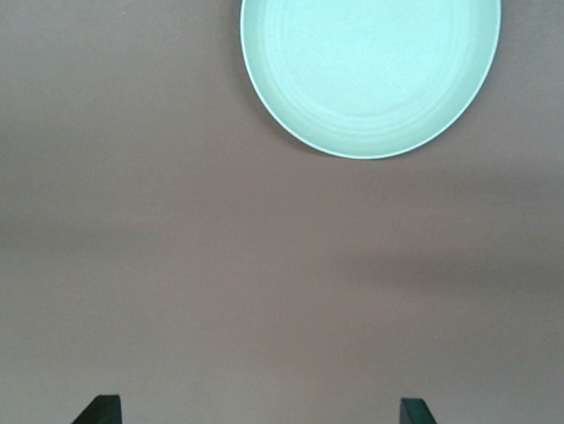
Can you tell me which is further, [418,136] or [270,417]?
[270,417]

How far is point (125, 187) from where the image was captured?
497 millimetres

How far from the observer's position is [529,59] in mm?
438

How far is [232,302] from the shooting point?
53.1 cm

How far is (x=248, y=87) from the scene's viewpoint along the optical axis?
18.13 inches

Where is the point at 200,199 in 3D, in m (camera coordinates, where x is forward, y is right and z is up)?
(0.497, -0.084, 0.012)

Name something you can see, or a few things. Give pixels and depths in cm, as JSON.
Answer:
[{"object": "pale green plate", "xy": [372, 47], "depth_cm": 44.0}]

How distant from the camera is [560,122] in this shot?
45.3 cm

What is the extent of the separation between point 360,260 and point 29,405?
1.491 ft

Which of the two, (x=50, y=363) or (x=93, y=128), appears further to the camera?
(x=50, y=363)

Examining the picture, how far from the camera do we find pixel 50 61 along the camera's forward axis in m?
0.464

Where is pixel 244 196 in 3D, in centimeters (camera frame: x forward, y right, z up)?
(49.3, -3.8, 1.6)

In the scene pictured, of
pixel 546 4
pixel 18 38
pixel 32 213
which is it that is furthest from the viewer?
pixel 32 213

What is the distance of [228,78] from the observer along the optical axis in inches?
18.08

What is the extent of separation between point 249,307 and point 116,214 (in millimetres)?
176

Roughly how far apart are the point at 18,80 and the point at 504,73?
46.6 cm

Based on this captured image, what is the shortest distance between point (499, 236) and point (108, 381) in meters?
0.486

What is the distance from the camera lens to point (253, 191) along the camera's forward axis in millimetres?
491
